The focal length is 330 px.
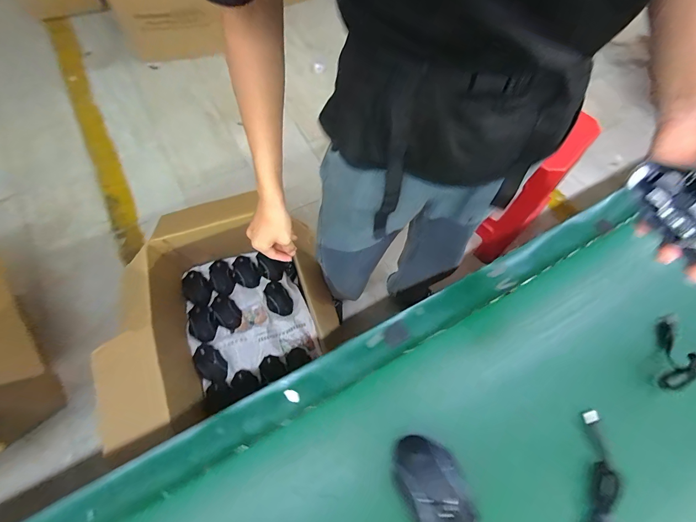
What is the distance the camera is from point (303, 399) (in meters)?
0.412

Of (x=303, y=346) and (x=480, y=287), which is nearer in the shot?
(x=480, y=287)

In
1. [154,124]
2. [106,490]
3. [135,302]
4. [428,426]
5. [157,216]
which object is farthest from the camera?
[154,124]

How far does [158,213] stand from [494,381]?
1381 millimetres

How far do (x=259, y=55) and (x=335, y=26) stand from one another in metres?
1.538

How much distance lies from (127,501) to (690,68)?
700 mm

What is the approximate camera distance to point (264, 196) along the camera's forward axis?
49.0cm

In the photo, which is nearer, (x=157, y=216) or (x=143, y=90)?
(x=157, y=216)

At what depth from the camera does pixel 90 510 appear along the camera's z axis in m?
0.354

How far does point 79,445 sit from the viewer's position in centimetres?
100.4

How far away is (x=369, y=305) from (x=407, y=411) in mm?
638

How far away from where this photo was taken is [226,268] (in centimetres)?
103.1

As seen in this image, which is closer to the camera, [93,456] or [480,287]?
[480,287]

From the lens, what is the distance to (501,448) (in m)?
0.480

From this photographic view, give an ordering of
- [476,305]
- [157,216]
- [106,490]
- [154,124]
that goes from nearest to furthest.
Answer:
[106,490] → [476,305] → [157,216] → [154,124]

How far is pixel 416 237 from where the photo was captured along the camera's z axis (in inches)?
31.61

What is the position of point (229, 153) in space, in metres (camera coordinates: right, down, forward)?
(-0.529, -0.482, 1.463)

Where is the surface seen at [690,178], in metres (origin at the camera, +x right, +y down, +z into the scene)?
(0.288, -0.069, 0.273)

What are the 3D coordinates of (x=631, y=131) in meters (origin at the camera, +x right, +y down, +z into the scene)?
(1.270, -0.582, 1.457)

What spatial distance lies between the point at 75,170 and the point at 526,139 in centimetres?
177.1

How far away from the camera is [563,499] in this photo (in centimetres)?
39.6

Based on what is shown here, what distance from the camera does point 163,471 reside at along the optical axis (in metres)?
0.376

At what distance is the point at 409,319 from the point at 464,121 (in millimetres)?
263
